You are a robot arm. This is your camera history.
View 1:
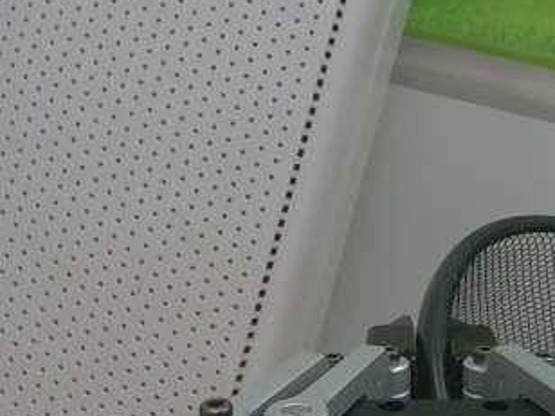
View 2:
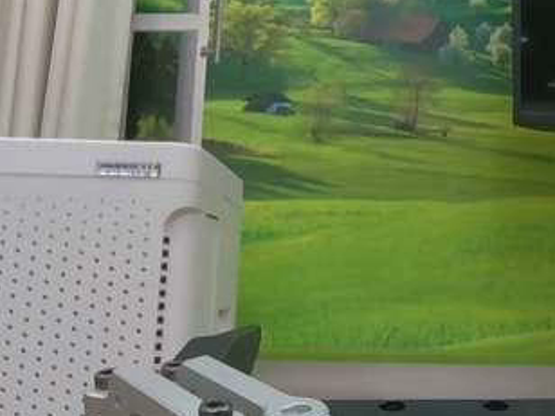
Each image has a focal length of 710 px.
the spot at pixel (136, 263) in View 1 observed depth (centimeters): 71.6
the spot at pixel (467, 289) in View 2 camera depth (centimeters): 122.8
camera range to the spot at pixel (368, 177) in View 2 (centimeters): 127.7
